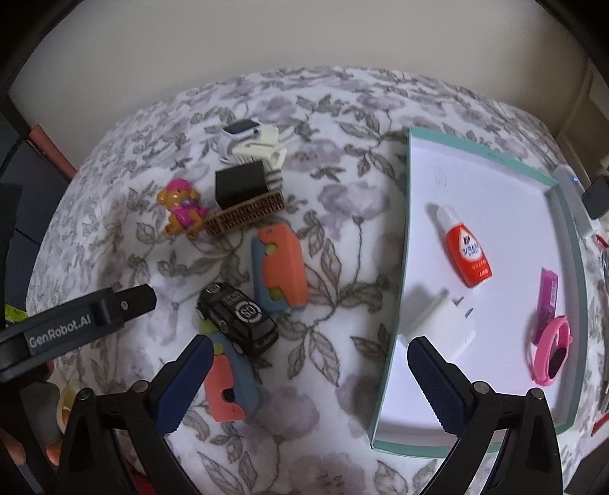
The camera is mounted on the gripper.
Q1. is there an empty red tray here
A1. nope

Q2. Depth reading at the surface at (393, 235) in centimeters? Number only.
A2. 19.3

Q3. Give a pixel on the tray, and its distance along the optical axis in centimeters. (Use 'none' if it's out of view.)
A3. (422, 260), 17.9 centimeters

